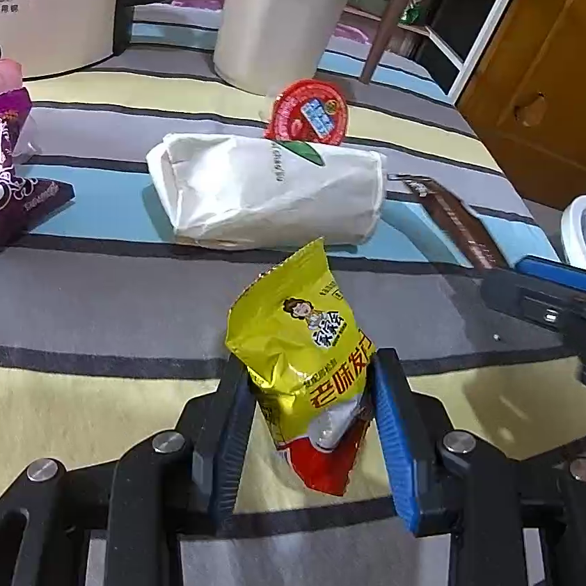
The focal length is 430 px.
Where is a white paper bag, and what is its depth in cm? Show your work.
Position in the image: (273, 187)
Edges: (154, 189), (384, 200)
Size in the image = √((384 - 154)² + (200 - 189)²) = 230 px
True size ≈ 8.9 cm
Distance = focal length × true size / size in the image = 430 × 8.9 / 230 = 16.6 cm
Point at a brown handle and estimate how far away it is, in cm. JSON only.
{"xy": [397, 10], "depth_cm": 23.9}
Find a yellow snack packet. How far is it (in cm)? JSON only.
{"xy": [304, 354], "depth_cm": 10.1}
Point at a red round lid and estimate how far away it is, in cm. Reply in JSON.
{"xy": [311, 111], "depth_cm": 21.6}
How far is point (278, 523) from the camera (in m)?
0.107
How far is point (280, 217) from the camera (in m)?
0.158
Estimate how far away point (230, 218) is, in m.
0.152
